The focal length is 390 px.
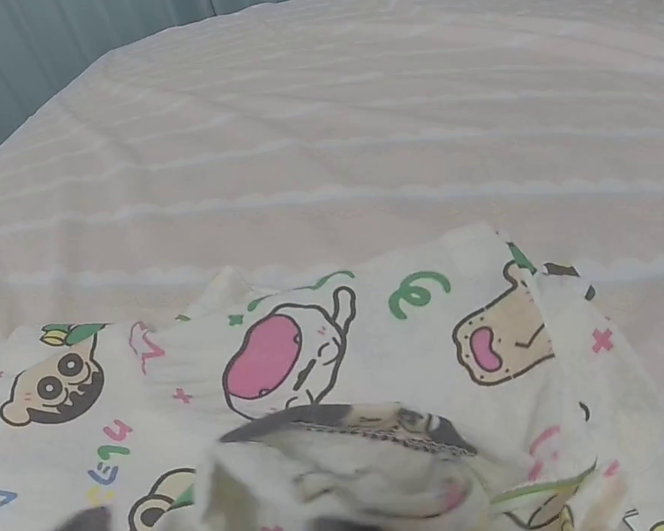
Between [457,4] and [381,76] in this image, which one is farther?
[457,4]

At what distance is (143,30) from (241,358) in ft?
4.883

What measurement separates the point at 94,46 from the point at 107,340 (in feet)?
5.017

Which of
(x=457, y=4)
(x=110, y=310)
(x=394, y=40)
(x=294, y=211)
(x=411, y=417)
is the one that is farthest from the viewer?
(x=457, y=4)

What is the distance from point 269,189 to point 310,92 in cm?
18.8

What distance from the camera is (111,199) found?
1.031 feet

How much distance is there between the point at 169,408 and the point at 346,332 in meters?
0.066

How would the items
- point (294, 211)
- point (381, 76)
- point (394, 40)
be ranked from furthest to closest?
point (394, 40) > point (381, 76) > point (294, 211)

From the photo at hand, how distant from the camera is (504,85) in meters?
0.385

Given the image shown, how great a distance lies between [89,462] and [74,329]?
7.6 cm

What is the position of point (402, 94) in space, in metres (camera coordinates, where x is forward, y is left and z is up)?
(0.389, -0.075, 0.167)

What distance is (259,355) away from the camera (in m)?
0.116

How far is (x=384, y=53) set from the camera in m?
0.491

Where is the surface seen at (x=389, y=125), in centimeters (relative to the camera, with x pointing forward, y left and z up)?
(34.1, -5.3, 11.9)

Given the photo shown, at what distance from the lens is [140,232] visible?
0.271 m

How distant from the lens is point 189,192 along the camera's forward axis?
302mm

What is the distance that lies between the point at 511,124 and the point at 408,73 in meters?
0.151

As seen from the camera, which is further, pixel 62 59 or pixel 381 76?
pixel 62 59

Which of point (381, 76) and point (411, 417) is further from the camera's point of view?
point (381, 76)

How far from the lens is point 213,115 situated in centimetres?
41.2

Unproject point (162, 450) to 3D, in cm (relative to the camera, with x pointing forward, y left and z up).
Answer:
(11.8, 5.6, -6.5)

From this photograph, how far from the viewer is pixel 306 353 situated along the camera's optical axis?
0.385 feet

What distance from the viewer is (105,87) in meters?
0.646
